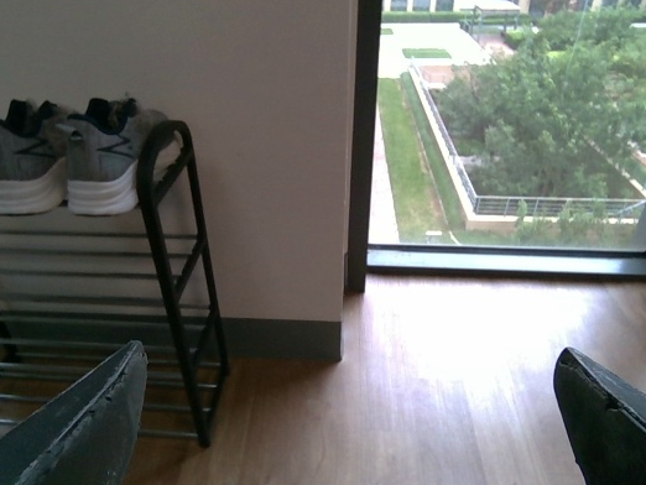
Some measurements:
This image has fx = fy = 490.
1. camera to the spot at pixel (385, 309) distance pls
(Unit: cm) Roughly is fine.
122 centimeters.
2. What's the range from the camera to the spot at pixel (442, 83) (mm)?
1150 millimeters from the camera.
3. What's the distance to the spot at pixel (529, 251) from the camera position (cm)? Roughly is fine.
About 137 centimeters.
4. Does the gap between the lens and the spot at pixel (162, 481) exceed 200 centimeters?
No
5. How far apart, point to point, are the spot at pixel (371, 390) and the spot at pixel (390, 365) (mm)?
Somewhere around 82 millimeters.
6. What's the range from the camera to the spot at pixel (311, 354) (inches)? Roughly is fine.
That's 41 inches.
